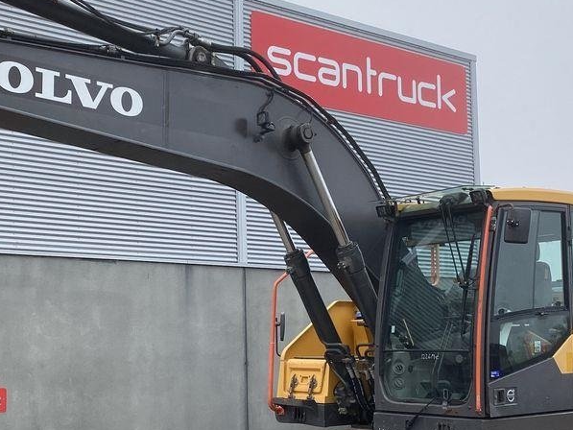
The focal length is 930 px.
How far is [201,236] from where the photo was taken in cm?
1357

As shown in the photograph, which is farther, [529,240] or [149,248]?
[149,248]

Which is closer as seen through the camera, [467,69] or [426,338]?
[426,338]

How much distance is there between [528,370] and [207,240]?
25.0 feet

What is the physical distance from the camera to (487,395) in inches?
249

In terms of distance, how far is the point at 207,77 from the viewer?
647 centimetres

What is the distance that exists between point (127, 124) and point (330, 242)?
2.08 meters

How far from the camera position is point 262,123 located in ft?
22.1

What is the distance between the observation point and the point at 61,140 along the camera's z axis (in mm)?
5858

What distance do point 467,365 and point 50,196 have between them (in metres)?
7.14

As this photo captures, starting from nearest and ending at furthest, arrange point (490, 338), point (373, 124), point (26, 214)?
point (490, 338) < point (26, 214) < point (373, 124)

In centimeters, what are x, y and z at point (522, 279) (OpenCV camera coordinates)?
(166, 47, 677)

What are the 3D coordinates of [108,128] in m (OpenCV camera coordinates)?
(-1.13, -0.55, 5.87)

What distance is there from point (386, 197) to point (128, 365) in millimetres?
6060

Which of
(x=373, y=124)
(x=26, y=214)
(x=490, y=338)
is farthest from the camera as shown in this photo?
(x=373, y=124)

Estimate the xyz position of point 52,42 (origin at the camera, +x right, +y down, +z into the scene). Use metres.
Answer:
(-1.42, -1.04, 5.61)

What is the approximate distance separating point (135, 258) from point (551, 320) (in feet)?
23.2

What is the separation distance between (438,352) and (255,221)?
26.1 feet

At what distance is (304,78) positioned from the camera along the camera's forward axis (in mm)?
14882

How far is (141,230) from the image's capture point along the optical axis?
12.9 metres

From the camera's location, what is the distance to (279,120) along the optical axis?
6.86 meters

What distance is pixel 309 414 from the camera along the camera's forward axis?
780 cm

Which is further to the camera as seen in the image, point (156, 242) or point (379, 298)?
point (156, 242)
